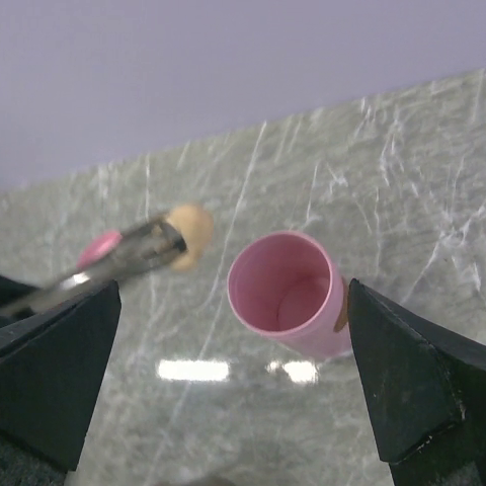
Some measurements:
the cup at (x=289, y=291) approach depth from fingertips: 8.2 in
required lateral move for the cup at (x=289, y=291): right
